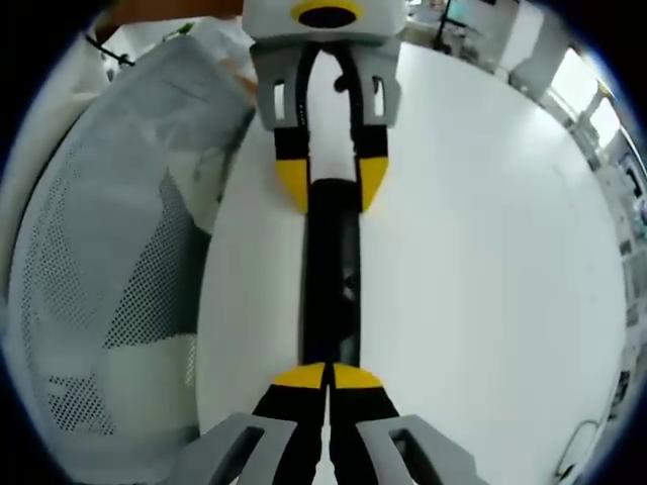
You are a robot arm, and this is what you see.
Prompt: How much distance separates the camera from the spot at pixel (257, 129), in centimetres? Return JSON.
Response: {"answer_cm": 20.5}

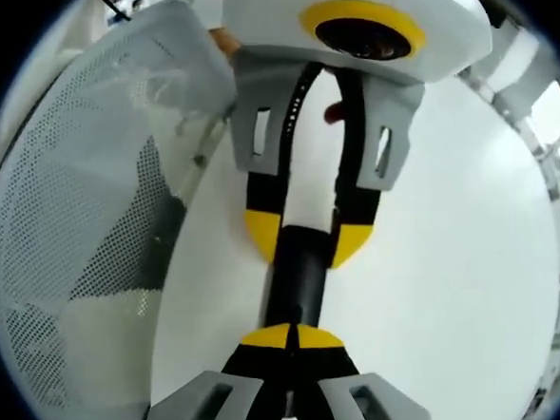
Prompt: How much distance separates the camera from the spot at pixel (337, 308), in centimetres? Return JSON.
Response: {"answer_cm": 13.7}

